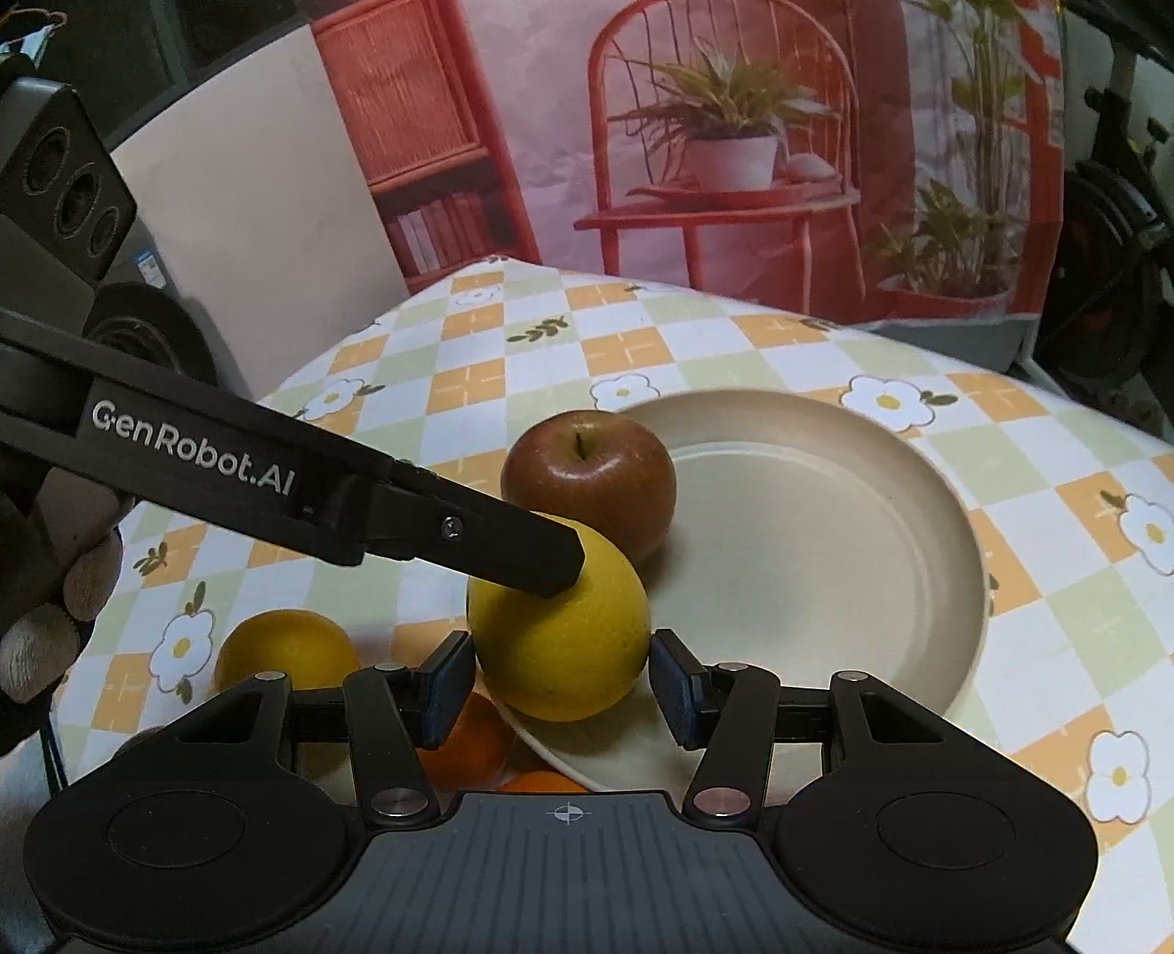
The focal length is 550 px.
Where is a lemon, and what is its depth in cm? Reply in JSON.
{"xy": [564, 657], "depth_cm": 13.0}
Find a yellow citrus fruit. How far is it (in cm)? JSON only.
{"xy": [299, 643], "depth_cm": 17.4}
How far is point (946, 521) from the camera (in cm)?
17.5
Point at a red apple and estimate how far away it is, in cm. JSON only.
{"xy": [596, 468], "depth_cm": 18.7}
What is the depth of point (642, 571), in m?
0.217
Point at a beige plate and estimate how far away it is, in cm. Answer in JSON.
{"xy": [817, 551], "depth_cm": 20.2}
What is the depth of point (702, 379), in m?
0.312
